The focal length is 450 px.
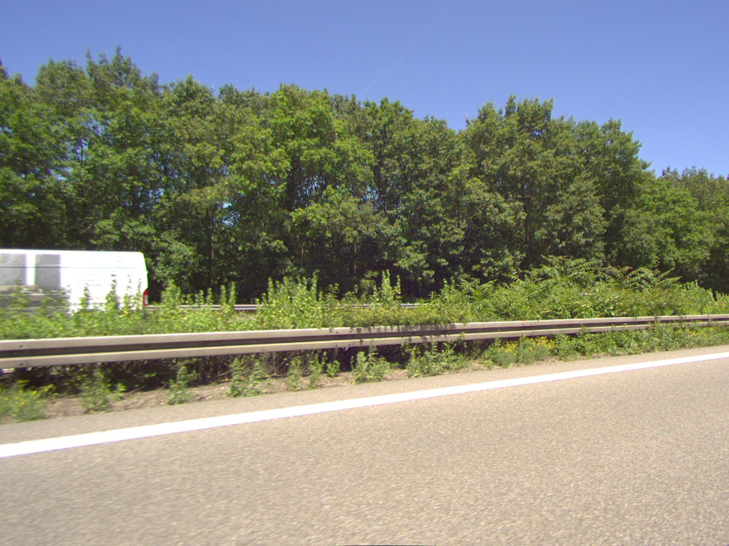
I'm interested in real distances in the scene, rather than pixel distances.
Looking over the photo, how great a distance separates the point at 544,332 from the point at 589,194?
1526 inches

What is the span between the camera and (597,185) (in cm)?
4819

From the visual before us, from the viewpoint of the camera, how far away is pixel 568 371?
700 cm

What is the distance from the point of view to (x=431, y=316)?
25.1 feet

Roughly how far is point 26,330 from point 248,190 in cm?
2837

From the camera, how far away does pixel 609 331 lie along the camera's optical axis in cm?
1003

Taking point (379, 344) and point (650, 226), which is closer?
point (379, 344)

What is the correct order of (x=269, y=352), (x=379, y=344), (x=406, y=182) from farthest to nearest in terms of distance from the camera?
(x=406, y=182) → (x=379, y=344) → (x=269, y=352)

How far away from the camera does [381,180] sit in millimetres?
42370

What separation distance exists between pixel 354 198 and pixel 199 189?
436 inches

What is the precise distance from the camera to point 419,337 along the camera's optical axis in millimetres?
7538

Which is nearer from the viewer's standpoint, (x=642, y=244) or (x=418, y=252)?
(x=418, y=252)

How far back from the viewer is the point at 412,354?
7221mm

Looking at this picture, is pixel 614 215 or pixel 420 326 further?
pixel 614 215

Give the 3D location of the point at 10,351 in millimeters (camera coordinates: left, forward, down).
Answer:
(3855, 5099, 821)

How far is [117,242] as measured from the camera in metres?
37.5

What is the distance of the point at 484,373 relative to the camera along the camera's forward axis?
6.81 metres

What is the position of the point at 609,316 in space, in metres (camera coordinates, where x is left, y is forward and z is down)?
(-5.66, 10.05, 0.97)

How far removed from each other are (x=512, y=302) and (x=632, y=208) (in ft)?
145

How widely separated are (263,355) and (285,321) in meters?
0.84

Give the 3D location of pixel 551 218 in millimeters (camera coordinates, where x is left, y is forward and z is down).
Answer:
(-17899, 42147, -4994)

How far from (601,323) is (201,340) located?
8.50 meters

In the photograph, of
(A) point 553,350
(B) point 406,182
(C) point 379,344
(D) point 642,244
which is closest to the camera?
(C) point 379,344
